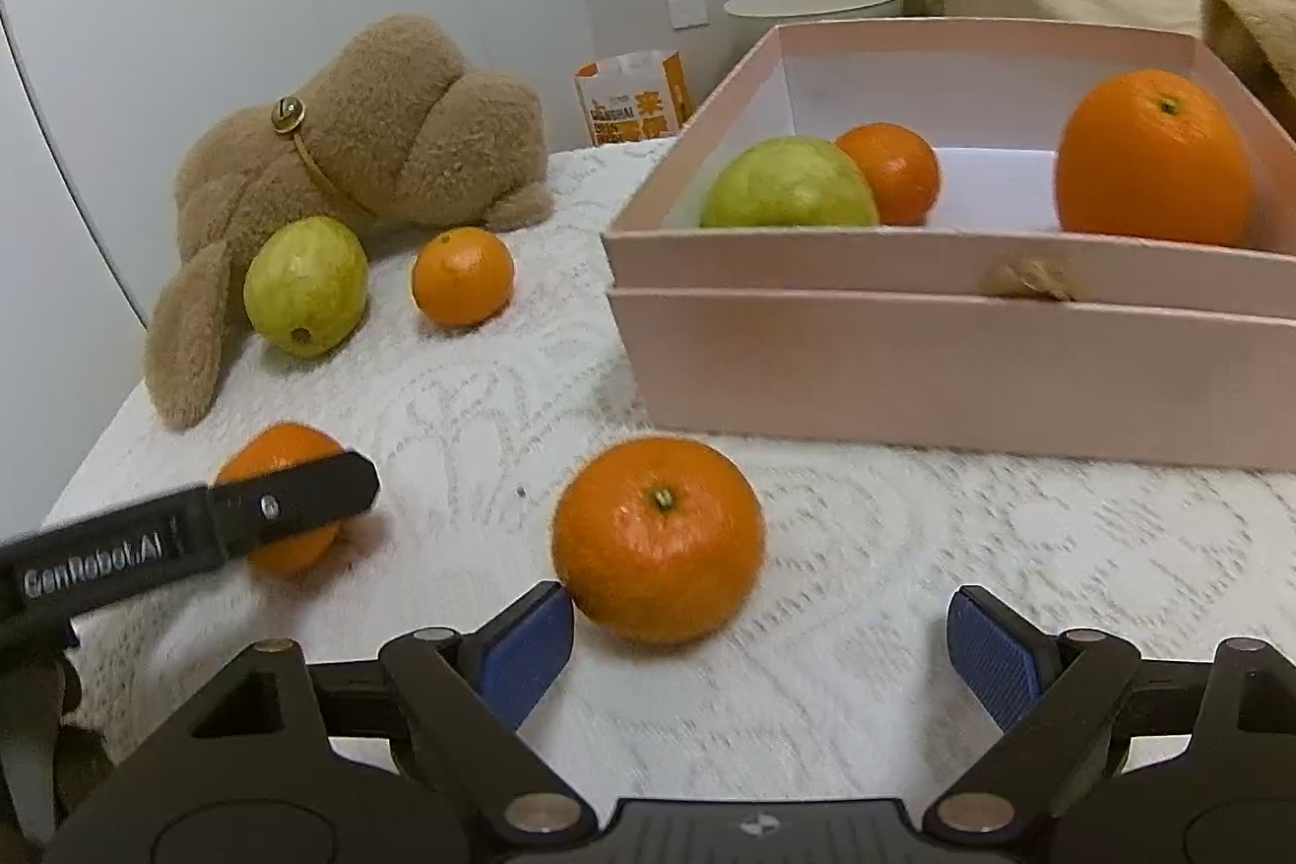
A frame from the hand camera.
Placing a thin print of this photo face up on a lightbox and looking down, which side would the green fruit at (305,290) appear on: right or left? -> left
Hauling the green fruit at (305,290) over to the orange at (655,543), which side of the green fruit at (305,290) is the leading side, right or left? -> right
